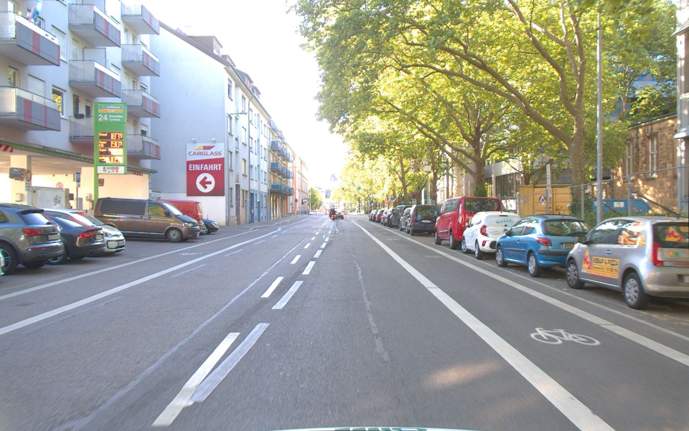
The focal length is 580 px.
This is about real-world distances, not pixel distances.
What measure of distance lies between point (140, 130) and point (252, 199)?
24.6 m

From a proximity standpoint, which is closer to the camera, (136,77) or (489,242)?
(489,242)

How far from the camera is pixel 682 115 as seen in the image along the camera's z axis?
73.5 ft

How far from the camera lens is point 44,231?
14.4 meters

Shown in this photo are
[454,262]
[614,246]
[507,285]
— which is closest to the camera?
[614,246]

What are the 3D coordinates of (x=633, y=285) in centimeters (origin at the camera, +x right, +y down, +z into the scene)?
(470, 117, 962)

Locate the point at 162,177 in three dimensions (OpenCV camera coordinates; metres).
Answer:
(-15.01, -2.60, 46.19)

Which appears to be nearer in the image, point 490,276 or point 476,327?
point 476,327

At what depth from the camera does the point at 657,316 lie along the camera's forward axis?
27.5ft

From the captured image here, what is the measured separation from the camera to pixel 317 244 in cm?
2185

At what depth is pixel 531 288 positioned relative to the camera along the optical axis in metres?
11.0

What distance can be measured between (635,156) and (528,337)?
45.3 meters

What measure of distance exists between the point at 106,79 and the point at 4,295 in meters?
23.4

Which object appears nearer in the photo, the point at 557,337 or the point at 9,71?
the point at 557,337

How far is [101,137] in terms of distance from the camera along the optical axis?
28361mm

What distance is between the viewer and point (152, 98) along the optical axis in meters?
39.4

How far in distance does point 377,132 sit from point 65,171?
25.3 meters

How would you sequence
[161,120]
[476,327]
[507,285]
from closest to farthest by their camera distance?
1. [476,327]
2. [507,285]
3. [161,120]

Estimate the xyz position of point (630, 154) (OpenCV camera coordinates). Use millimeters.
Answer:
(23161, -4557, 47864)

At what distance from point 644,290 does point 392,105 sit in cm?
3204

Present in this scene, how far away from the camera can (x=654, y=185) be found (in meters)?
44.0

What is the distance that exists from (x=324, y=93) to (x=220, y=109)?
9864 millimetres

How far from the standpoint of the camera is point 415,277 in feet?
40.5
